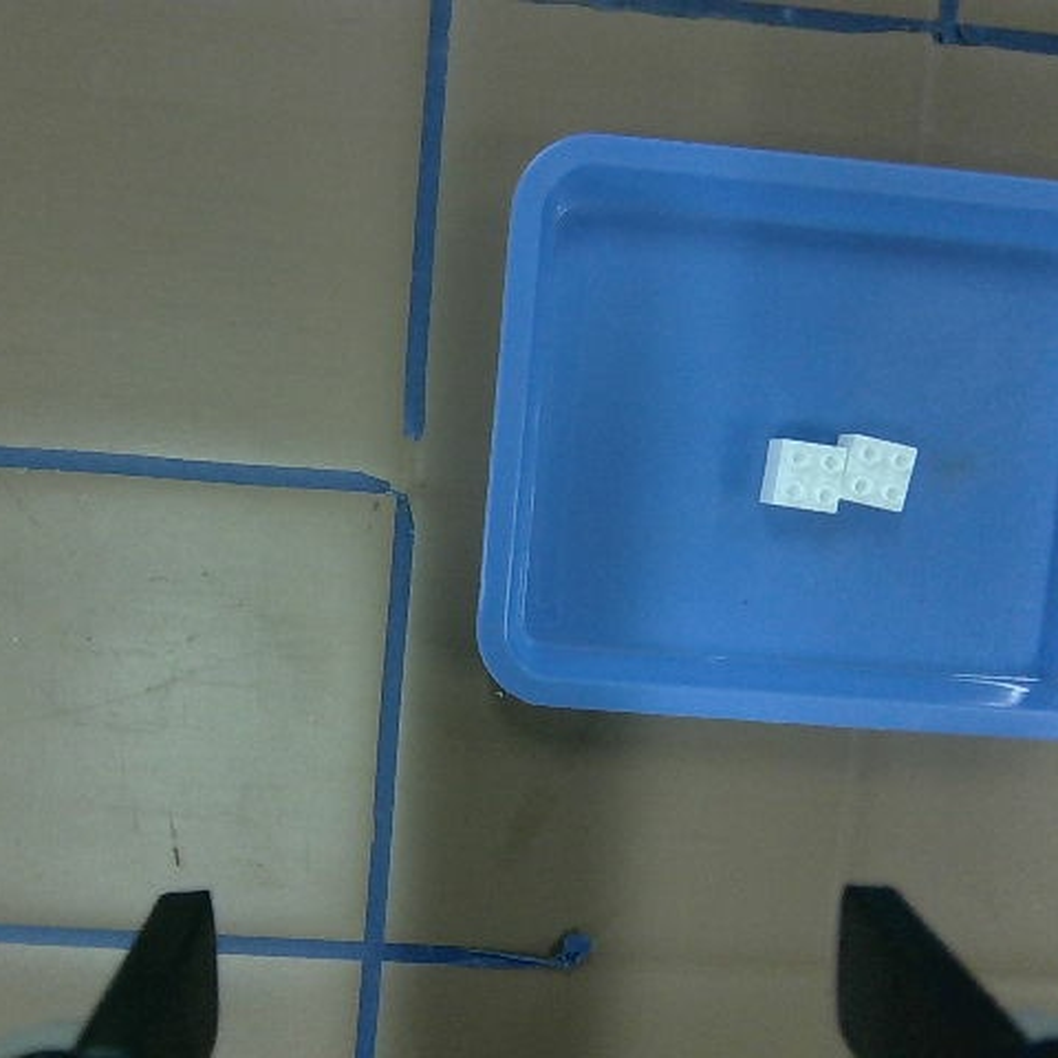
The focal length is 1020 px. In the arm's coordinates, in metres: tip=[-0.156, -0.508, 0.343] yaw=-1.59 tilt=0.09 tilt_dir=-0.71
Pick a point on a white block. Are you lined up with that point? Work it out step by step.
White block: at (803, 479)
Going straight down, the gripper lands at: (444, 617)
Gap right in the image ≈ 0.174 m
Gap up in the image ≈ 0.065 m
Image right, in the arm's axes = (cos(yaw), sin(yaw)) = (cos(-1.59), sin(-1.59)) = (-0.019, -1.000)
Image up, in the arm's axes = (-sin(yaw), cos(yaw)) = (1.000, -0.019)
Move = gap right × image right + gap up × image up = 0.174 × (-0.019, -1.000) + 0.065 × (1.000, -0.019) = (0.062, -0.175) m
Goal = tip + move = (-0.156, -0.508) + (0.062, -0.175) = (-0.094, -0.683) m
Length of the move = √(0.062² + (-0.175)²) = 0.186 m
Lined up (within 0.02 m)? 0.186 ≥ 0.02, so no
